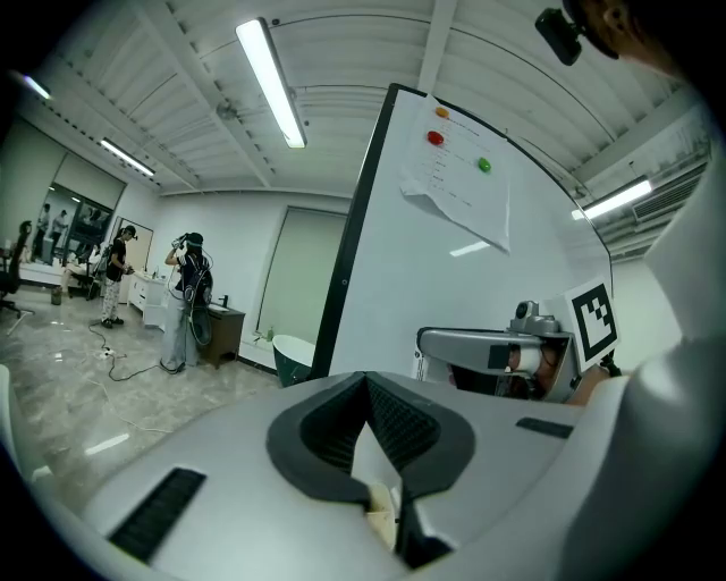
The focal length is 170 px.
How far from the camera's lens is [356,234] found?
0.20 meters

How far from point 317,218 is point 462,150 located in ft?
8.35

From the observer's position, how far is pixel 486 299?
0.683 feet

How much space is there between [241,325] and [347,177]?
2620mm

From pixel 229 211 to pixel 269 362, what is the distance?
2.60 metres

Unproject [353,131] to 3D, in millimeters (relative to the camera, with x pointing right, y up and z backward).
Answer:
(-99, 1588, -1345)

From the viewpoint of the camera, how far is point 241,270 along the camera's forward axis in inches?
90.75

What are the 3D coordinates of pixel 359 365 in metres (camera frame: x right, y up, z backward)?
(-0.005, -0.086, -0.185)

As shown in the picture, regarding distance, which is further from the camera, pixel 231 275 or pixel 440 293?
pixel 231 275

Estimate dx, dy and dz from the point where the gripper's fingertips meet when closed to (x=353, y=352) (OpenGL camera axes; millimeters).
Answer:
(-19, -17, -76)

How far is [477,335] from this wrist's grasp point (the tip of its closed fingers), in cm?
8.9

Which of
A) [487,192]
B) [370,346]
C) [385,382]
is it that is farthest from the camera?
[487,192]

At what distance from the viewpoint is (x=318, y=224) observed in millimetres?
2450

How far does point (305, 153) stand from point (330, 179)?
1.758 ft

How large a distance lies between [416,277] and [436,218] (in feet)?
0.28

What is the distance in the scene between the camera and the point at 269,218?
2393mm

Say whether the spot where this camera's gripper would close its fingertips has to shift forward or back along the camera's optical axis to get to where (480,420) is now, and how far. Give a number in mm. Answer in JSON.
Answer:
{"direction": "back", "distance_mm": 65}

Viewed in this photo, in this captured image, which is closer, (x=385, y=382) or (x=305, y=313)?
(x=385, y=382)

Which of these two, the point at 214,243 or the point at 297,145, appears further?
the point at 214,243

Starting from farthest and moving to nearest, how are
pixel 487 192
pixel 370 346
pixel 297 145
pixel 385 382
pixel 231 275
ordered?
pixel 231 275 > pixel 297 145 > pixel 487 192 > pixel 370 346 > pixel 385 382

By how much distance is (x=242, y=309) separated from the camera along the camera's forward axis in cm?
226.4

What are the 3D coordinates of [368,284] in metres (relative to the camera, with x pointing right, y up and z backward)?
(0.005, 0.006, -0.193)

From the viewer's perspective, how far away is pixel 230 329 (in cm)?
201.6

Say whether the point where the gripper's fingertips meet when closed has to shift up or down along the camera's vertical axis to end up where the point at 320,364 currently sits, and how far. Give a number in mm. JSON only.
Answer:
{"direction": "down", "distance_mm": 31}

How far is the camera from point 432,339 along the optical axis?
0.15 m

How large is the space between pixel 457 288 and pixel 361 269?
126 mm

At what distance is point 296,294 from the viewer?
2.35 metres
